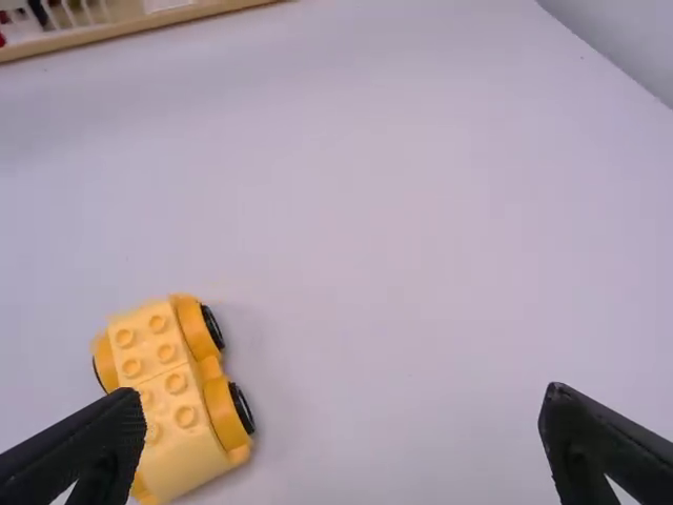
What depth does the camera see pixel 349,186 at in m?
Answer:
0.298
What's the camera's distance to pixel 190,31 in m?
Answer:
0.400
Estimate the distance between the camera and pixel 567,439. (in m)
Answer:
0.083
What's the z-distance of pixel 487,195 from the camera in m?
Answer:
0.295
